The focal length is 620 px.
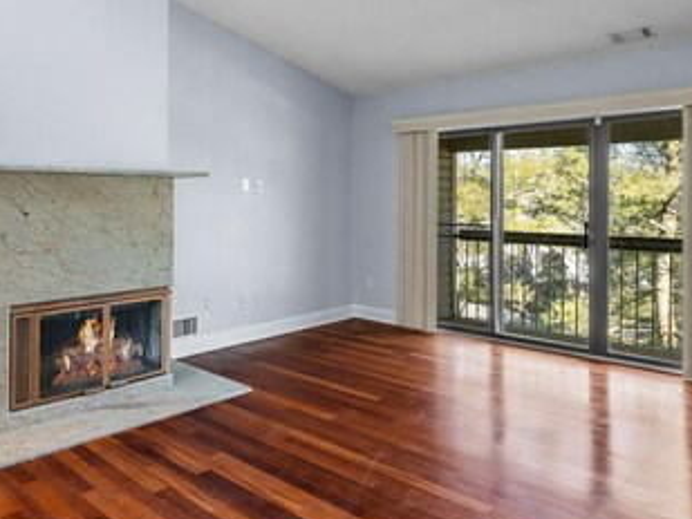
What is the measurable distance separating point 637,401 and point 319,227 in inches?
131

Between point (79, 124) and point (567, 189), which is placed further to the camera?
point (567, 189)

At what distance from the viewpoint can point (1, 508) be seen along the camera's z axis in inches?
104

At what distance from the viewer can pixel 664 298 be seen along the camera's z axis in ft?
16.0

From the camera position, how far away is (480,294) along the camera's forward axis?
595 centimetres

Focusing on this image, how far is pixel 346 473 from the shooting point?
3.02 metres

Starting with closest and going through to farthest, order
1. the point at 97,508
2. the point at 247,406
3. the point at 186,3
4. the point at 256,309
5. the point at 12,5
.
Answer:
the point at 97,508
the point at 12,5
the point at 247,406
the point at 186,3
the point at 256,309

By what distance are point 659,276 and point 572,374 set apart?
3.45ft

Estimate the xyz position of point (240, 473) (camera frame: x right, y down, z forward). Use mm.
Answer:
(-507, 1002, 3003)

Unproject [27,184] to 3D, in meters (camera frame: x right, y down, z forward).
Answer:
(-1.82, -0.44, 3.42)

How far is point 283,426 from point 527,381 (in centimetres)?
187

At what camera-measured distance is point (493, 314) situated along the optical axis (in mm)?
5813

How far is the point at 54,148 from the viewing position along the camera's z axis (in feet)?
11.6

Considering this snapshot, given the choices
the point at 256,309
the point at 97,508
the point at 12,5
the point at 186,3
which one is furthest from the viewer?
the point at 256,309

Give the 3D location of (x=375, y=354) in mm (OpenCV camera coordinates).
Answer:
(229, 770, 5221)

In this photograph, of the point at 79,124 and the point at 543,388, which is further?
the point at 543,388

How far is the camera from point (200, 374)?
4.55m

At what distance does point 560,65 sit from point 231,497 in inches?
165

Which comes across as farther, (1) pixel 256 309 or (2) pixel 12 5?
(1) pixel 256 309

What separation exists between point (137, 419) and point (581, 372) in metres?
3.16

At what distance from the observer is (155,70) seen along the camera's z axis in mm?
4059

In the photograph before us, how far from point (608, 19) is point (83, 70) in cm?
347

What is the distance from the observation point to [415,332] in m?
6.06
